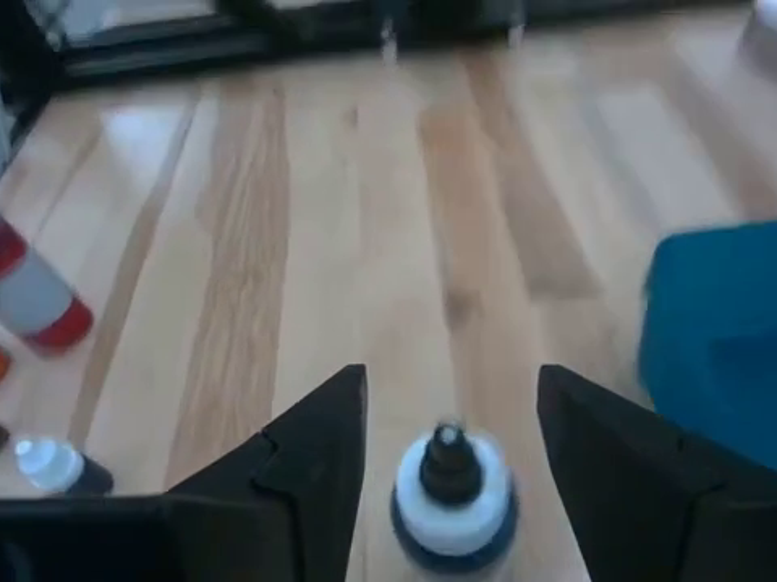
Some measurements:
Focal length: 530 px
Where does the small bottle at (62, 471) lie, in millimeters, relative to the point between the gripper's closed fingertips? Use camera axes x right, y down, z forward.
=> -145, 51, 96
